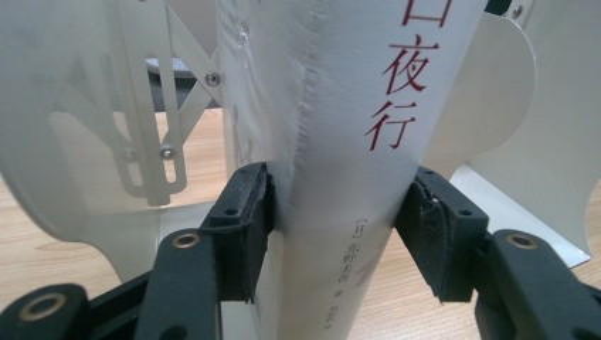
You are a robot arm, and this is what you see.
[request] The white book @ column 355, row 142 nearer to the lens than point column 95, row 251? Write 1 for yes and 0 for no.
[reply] 1
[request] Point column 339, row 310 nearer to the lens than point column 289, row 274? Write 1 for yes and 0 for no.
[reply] 0
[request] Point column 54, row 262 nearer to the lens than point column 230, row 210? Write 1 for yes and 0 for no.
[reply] 0
